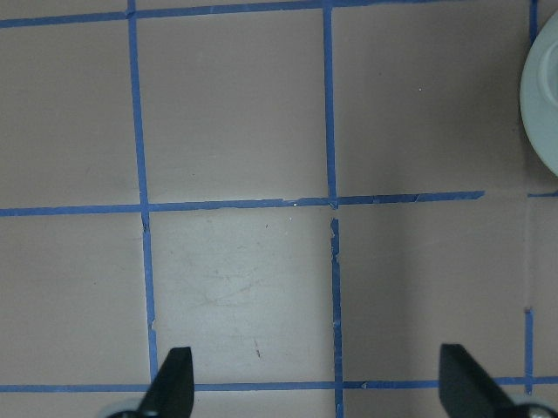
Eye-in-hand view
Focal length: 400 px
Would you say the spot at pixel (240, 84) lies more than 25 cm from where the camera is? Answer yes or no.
Yes
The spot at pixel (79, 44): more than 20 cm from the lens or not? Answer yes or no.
Yes
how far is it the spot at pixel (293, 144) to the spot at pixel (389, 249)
17.7 cm
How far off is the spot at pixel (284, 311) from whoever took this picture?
51.6 cm
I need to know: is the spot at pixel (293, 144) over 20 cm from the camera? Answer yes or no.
Yes
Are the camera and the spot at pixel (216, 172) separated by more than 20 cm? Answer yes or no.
Yes
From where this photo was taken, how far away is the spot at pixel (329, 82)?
49.1 cm
